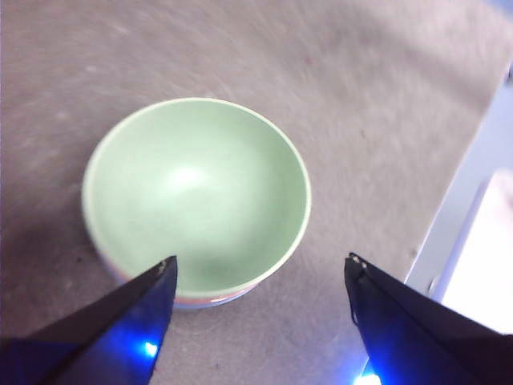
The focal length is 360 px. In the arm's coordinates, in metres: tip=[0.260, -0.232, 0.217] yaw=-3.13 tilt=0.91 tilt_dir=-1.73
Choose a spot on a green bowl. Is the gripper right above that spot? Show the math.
Green bowl: pixel (196, 192)
Going straight down, the gripper lands at: (212, 349)
Gap right in the picture ≈ -0.026 m
Gap up in the picture ≈ 0.132 m
Picture right, in the arm's axes = (cos(yaw), sin(yaw)) = (cos(-3.13), sin(-3.13)) = (-1.000, -0.012)
Picture up, in the arm's axes = (-sin(yaw), cos(yaw)) = (0.012, -1.000)
Move = gap right · picture right + gap up · picture up = -0.026 · (-1.000, -0.012) + 0.132 · (0.012, -1.000) = (0.028, -0.132) m
Target = tip + move = (0.260, -0.232) + (0.028, -0.132) = (0.288, -0.364) m
Length of the move = √(0.028² + (-0.132)²) = 0.135 m
Lined up (within 0.02 m)? 0.135 ≥ 0.02, so no
